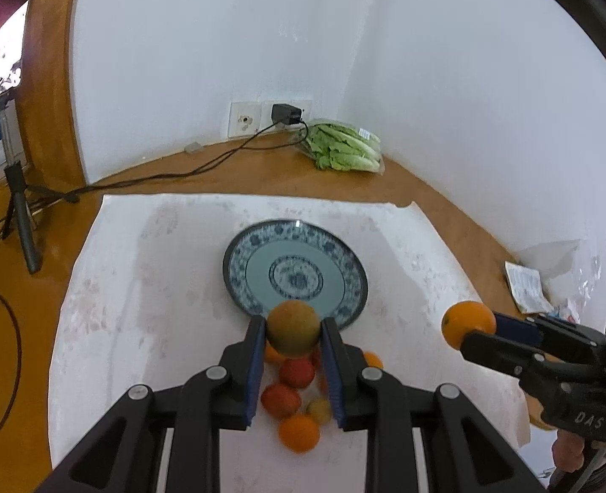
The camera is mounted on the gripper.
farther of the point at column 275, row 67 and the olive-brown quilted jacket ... no olive-brown quilted jacket in this image
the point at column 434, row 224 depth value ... 526 millimeters
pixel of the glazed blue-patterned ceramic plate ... column 237, row 264
